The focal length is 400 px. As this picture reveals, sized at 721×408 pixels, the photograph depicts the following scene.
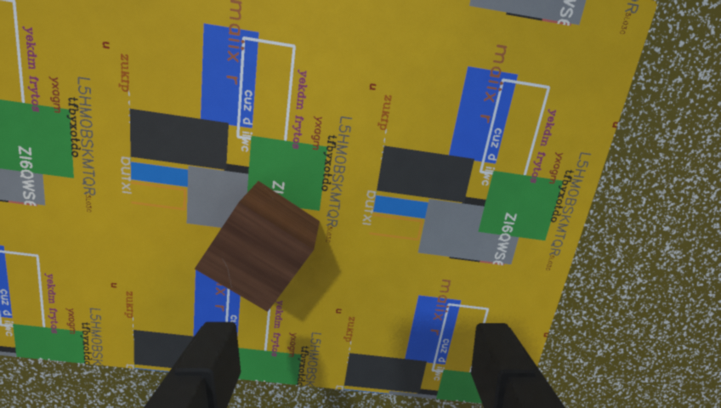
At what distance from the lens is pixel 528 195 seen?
14.3cm

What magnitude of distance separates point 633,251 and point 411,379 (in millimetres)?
115

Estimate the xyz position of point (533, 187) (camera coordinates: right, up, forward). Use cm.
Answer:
(6.2, 0.6, 14.2)

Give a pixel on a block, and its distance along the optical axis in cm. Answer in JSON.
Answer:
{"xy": [260, 246], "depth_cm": 11.8}

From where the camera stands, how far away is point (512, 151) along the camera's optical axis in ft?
0.454

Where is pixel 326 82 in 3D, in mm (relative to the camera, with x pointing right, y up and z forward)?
(-11, 40, 130)

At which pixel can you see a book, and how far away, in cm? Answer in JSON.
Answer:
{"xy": [338, 124], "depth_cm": 13.4}

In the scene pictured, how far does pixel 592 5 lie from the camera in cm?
12.5

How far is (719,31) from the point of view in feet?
0.501

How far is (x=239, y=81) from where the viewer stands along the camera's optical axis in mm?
129

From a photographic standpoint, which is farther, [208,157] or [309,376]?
[309,376]

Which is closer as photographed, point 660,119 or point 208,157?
point 208,157

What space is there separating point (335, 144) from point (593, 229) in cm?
12.2

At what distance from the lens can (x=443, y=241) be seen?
0.148m

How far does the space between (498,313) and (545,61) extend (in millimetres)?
94

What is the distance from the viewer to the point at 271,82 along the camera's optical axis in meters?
0.129

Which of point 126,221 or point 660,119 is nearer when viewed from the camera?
point 126,221

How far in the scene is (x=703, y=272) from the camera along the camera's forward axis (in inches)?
7.21

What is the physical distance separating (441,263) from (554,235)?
0.142ft
